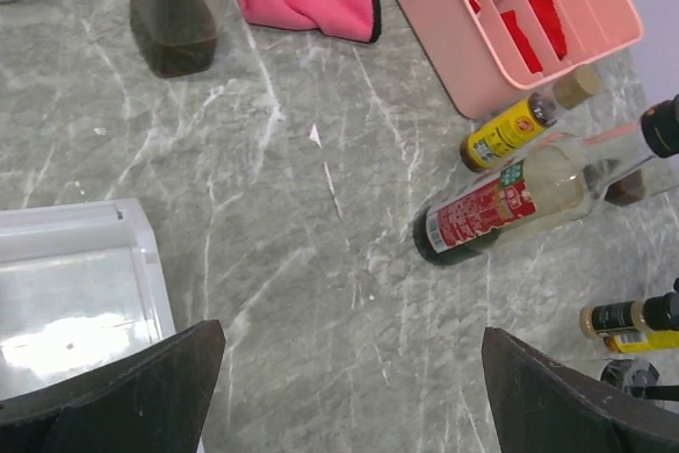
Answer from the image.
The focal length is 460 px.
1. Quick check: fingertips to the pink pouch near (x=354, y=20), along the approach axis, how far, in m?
Estimated 0.406 m.
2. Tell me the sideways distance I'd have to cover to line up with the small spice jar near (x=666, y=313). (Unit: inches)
It's 12.0 in to the right.
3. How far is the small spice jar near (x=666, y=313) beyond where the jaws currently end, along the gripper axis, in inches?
Estimated 7.4 in.
